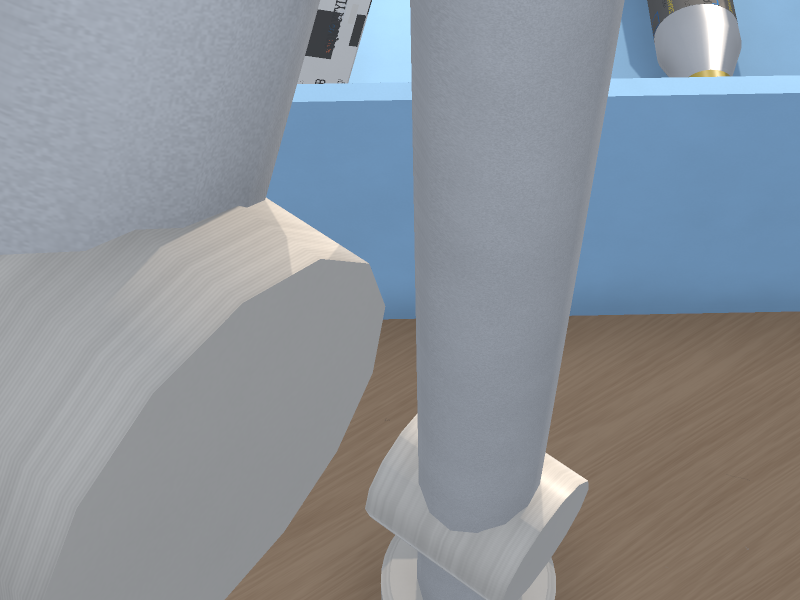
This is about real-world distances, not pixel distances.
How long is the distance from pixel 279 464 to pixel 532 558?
335mm

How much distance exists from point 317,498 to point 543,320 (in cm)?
30.0

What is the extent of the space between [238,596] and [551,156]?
0.37 meters

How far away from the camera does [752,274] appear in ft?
2.15

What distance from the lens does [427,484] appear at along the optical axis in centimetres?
46.5

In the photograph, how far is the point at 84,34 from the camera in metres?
0.12

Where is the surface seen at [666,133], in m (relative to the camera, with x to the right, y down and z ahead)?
(0.114, -0.071, 0.564)

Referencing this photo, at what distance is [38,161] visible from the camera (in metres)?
0.13

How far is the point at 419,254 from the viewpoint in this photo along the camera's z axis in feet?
1.14

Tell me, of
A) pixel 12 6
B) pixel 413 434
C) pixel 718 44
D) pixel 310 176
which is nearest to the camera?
pixel 12 6

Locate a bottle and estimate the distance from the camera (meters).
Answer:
[695, 37], 0.729 meters

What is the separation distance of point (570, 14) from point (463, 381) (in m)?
0.15

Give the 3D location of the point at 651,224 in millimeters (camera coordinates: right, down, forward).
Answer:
(118, -35, 620)

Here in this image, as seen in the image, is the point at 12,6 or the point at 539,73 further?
the point at 539,73

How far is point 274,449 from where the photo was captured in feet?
0.53

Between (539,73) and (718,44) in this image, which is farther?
(718,44)

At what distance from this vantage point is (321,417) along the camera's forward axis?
16.8 cm

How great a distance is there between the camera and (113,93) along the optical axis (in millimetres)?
128
